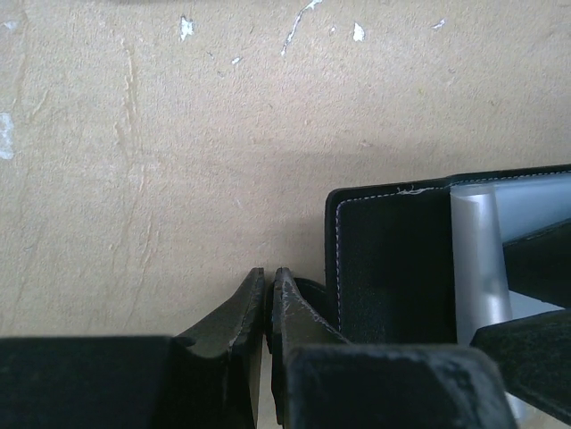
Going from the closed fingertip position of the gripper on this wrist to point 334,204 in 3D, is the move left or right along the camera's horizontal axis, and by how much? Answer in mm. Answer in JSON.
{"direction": "right", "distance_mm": 25}

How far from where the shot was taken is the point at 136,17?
0.135 metres

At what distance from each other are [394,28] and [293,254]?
0.107 m

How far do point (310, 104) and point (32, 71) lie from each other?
10.9 centimetres

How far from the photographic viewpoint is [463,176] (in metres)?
0.147

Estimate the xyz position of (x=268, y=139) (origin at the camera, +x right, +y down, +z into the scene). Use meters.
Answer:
(-0.009, -0.033, 0.147)

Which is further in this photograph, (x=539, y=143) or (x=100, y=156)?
(x=539, y=143)

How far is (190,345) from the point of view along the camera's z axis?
0.069 m

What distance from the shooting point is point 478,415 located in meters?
0.029

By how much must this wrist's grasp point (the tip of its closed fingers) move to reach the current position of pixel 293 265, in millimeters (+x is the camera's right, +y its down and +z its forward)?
(10, -3, 6)

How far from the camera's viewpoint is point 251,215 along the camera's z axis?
0.491 feet

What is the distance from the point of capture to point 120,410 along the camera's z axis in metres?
0.029

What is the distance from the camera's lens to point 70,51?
5.26 inches

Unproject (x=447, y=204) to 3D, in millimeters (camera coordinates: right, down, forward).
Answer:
(64, -5, 140)

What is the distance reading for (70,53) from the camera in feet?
0.438

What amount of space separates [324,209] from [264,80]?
0.060 meters

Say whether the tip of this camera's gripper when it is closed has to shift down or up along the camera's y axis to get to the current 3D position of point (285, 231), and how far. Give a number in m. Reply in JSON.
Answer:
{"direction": "up", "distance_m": 0.019}

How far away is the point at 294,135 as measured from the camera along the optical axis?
148mm

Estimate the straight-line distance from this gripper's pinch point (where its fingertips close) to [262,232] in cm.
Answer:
1.9

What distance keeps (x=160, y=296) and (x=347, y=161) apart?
0.100 m

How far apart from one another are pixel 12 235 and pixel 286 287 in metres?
0.115

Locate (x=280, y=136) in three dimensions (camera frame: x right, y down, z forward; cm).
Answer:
(-0.4, -3.4, 14.7)

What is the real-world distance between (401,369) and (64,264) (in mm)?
152

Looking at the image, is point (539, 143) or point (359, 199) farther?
point (539, 143)

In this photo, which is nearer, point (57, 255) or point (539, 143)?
point (57, 255)
